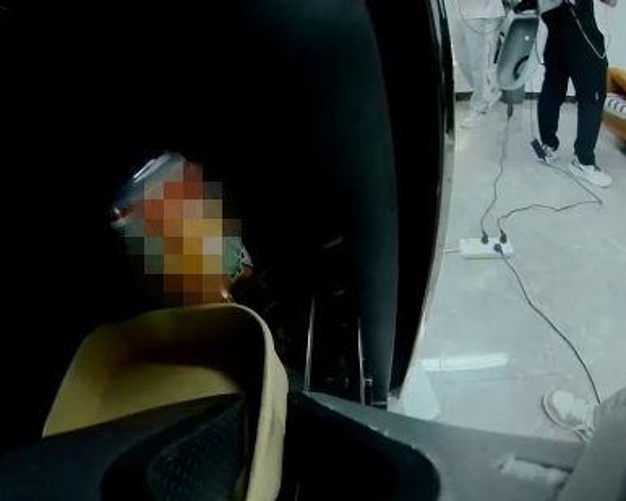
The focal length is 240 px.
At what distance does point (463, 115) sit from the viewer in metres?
1.876

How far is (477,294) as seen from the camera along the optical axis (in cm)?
78.1

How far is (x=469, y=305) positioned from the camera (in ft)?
2.491

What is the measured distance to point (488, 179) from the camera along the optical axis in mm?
1234

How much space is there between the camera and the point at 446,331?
72.0cm

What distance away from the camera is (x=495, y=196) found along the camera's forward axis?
1.111m

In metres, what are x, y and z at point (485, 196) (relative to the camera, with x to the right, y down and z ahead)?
(0.858, -0.273, 1.129)

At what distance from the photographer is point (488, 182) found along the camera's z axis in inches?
47.66

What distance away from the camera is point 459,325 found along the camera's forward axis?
723 millimetres

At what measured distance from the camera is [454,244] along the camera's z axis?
96.4cm
